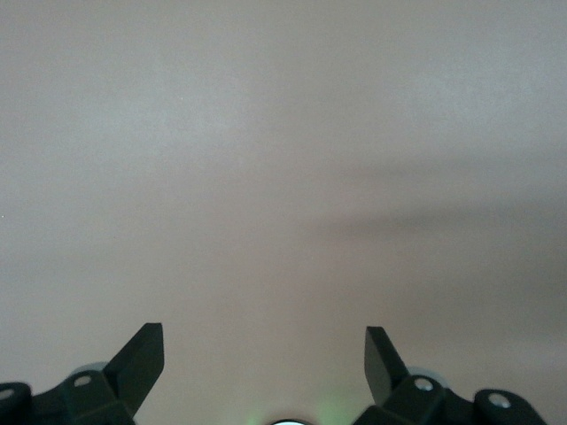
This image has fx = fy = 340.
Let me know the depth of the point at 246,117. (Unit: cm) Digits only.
56.4
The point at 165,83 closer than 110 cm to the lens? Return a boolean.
true
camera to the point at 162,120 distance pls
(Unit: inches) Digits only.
22.3
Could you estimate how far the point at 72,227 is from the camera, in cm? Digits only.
60.2
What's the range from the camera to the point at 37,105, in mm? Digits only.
561
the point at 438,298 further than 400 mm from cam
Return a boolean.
true
